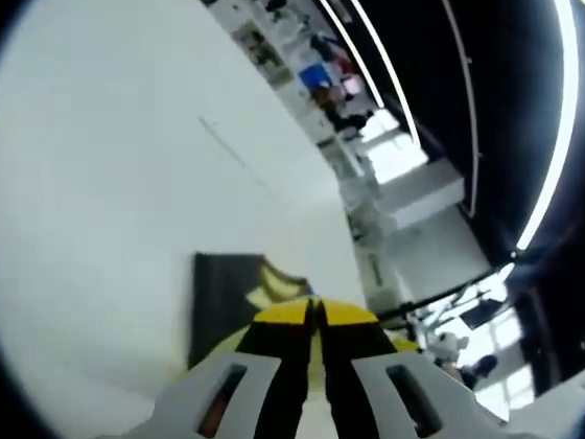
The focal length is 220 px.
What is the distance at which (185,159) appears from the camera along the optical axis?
0.954 ft

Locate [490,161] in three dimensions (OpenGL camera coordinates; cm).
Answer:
(314.8, 88.3, -240.4)

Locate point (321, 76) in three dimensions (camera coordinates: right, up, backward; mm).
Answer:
(277, 1514, -2002)

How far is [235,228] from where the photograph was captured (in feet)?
1.105

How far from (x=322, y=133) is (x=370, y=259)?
348.6 cm

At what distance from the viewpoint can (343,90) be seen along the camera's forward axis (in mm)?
4442

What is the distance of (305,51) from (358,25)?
4516 millimetres

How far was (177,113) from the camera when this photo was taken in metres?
0.299

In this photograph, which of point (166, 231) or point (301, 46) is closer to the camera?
point (166, 231)

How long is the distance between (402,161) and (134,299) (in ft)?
20.097

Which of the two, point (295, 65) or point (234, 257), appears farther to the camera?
point (295, 65)

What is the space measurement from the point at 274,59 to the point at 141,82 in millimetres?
4236

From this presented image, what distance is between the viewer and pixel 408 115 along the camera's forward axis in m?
4.608

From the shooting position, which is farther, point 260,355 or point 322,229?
point 322,229

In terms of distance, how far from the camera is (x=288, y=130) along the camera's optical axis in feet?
2.616

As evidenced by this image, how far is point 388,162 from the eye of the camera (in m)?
5.486

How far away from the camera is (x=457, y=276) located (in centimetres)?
343.1

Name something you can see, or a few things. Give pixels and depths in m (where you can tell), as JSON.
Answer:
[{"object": "table", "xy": [107, 169]}, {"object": "garment", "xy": [225, 293], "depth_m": 0.255}]
